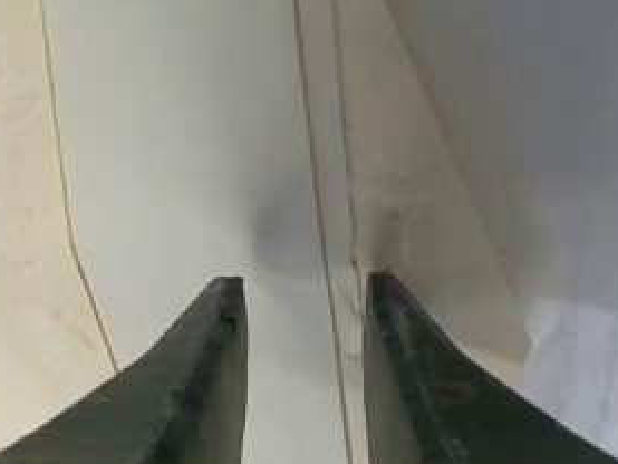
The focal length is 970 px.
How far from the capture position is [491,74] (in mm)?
133

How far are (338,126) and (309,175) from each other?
11 millimetres

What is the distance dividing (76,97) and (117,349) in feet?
0.181

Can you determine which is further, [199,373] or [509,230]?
[509,230]

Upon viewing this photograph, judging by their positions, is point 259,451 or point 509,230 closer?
point 509,230

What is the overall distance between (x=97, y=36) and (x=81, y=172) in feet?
0.091

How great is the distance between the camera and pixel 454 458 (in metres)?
0.079

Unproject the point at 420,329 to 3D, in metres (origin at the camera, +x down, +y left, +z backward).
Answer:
(0.012, -0.013, -0.116)

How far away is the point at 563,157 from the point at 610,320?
0.091ft

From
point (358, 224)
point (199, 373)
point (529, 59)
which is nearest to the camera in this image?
point (199, 373)

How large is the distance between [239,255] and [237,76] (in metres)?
0.034

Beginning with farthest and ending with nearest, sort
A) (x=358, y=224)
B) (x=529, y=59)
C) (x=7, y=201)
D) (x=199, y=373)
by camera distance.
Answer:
1. (x=7, y=201)
2. (x=358, y=224)
3. (x=529, y=59)
4. (x=199, y=373)

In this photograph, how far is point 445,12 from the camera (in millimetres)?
131

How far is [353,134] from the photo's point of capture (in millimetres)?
146

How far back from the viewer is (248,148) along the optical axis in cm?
15.6

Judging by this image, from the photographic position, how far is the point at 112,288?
186 millimetres

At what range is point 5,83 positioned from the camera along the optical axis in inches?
6.68

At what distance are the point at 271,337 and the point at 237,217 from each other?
0.083ft

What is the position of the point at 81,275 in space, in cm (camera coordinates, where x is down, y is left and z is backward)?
(0.8, 4.4, -18.7)

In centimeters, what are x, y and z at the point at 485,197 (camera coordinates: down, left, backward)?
(-0.5, -2.6, -14.3)

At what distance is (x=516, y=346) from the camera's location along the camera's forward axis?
0.508ft

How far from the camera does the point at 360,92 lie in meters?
0.142

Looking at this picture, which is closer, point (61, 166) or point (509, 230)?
point (509, 230)
